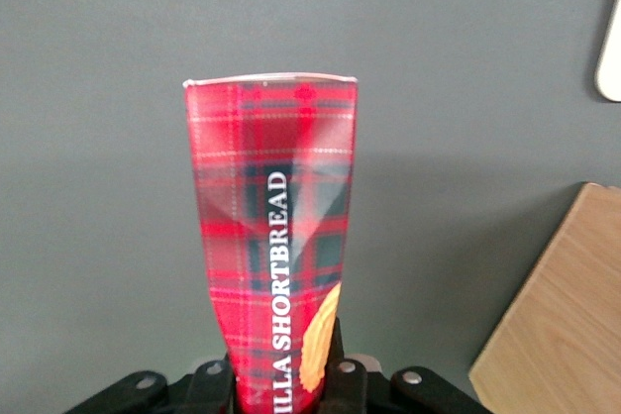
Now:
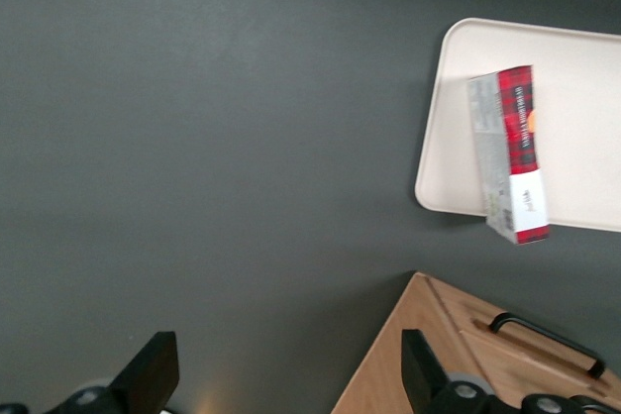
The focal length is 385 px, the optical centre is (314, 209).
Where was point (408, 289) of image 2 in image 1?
[580, 204]
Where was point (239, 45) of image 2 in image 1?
out of view
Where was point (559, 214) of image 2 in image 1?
out of view
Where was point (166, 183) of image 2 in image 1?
hidden
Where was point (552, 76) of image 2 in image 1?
out of view
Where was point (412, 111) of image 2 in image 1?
out of view
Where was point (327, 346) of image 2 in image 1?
[476, 282]
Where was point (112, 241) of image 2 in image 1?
hidden
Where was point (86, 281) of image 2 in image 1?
[193, 237]
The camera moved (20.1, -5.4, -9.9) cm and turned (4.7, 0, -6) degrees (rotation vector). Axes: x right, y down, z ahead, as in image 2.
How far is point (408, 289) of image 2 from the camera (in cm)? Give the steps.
Match in image 1: (580, 204)
Lens distortion: small
Without the rotation = (580, 204) rotated by (-4.7, 0, 6) degrees = (579, 264)
Disparity in x = 579 − 408 = 171 px
Pixels from centre = 579 − 314 = 265 px
Depth = (focal length × move right − pixels from centre × move ahead) / disparity = (385 × 20.1 − 265 × (-9.9)) / 171 = (7738.5 − (-2623.5)) / 171 = 10362 / 171 = 60.6 cm
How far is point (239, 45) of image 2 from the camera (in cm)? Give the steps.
Match in image 1: out of view, so can't triangulate
Depth ≈ 52.1 cm
